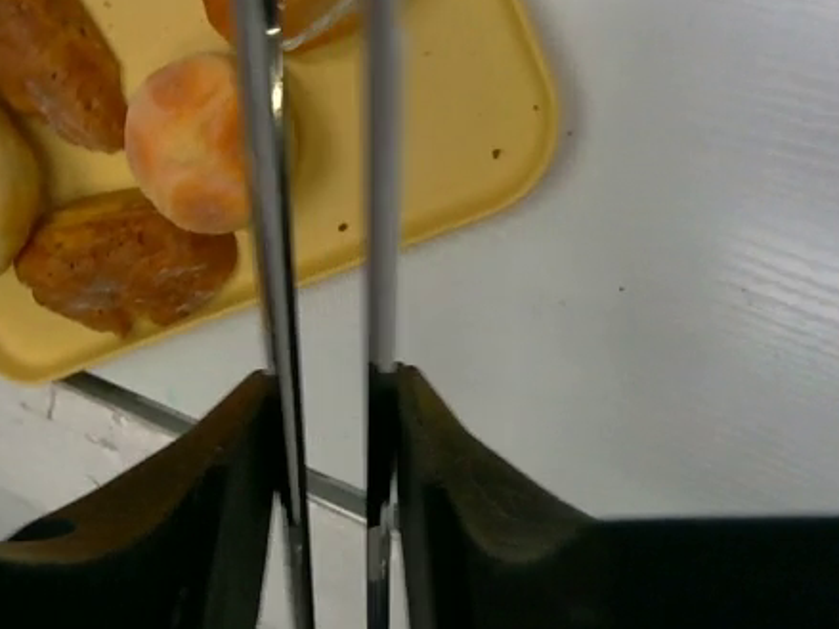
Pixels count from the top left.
Is the pastry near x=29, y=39 in the direction the gripper goes when it moves left in the camera image? yes
Is it true that the pastry is anywhere but the right half of the image? yes
